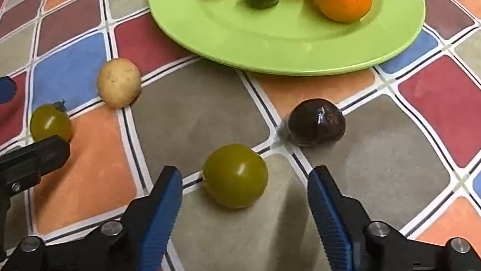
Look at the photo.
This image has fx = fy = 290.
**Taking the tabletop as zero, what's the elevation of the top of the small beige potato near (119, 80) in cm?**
2.4 cm

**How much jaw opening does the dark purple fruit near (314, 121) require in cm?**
2.8 cm

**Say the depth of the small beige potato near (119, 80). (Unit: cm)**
15.4 cm

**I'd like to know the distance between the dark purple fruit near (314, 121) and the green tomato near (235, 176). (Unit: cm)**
4.5 cm

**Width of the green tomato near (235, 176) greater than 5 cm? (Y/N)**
N

